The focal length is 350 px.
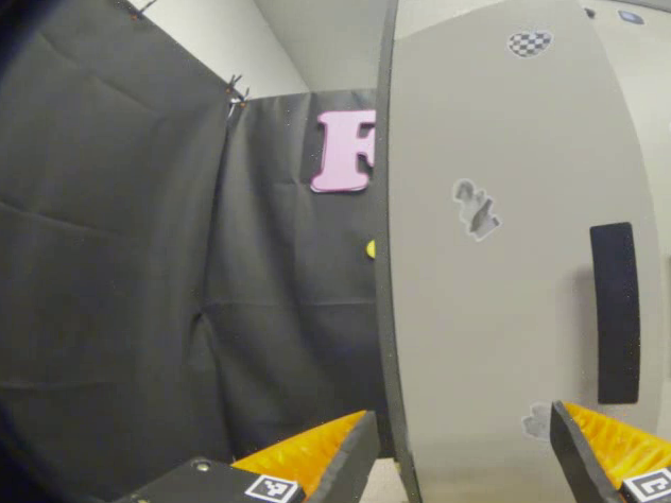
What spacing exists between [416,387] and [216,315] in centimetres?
92.1

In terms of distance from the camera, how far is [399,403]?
32.7cm

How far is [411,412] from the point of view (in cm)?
31.7

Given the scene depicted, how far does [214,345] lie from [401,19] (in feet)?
3.703

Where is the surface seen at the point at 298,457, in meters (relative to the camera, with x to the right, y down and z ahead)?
(-0.022, 0.088, 0.109)

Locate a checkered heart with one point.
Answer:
(530, 42)

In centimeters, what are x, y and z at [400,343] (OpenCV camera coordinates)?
(6.2, 10.7, 33.2)

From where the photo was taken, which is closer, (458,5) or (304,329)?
(458,5)

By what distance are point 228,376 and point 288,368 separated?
234mm

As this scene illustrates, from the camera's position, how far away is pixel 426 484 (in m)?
0.293

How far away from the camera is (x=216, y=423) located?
1013mm

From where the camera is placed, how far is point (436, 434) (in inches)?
11.65

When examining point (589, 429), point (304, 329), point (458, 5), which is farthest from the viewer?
point (304, 329)

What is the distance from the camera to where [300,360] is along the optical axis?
102.7cm

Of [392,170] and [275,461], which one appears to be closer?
[275,461]

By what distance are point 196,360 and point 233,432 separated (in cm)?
33.0

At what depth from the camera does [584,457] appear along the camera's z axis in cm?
7.4

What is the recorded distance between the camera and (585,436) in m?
0.087
